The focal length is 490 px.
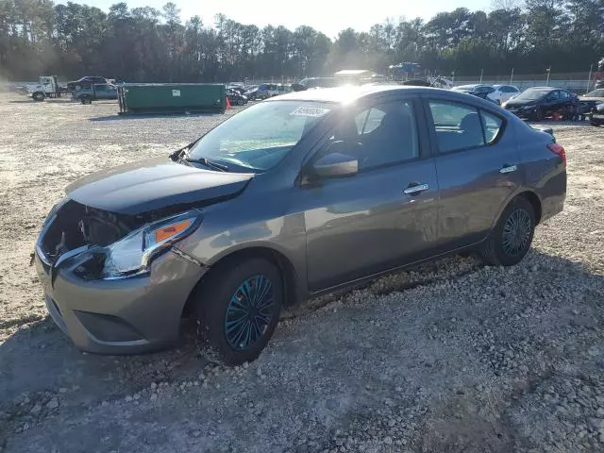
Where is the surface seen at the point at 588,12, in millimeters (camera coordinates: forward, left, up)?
(75250, -44165, 32960)

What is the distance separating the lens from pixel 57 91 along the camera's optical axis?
46.0m

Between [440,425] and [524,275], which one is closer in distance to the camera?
[440,425]

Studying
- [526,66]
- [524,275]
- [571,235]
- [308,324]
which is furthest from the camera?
[526,66]

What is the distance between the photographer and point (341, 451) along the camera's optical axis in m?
2.56

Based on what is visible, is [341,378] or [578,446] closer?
[578,446]

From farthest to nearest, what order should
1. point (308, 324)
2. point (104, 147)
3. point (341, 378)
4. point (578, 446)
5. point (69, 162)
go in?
point (104, 147) > point (69, 162) > point (308, 324) > point (341, 378) > point (578, 446)

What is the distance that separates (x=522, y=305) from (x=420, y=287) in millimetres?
865

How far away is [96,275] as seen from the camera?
2.83 metres

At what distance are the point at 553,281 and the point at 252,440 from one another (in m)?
3.36

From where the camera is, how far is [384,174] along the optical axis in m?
3.74

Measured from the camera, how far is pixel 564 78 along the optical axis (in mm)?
60875

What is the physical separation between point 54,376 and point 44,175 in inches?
301

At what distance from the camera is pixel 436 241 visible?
4.17 m

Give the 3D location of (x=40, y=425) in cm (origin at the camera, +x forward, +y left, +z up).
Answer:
(275, 147, -112)

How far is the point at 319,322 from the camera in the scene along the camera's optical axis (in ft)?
12.8

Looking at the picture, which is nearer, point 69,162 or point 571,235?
point 571,235

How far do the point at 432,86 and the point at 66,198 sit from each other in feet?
10.8

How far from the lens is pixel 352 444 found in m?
2.61

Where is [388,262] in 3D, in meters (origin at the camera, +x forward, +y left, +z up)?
(3.90, -0.69, -0.29)

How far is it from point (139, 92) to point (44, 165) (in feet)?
60.7

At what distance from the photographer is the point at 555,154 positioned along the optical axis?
5020 millimetres

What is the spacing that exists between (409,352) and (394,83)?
2461 mm
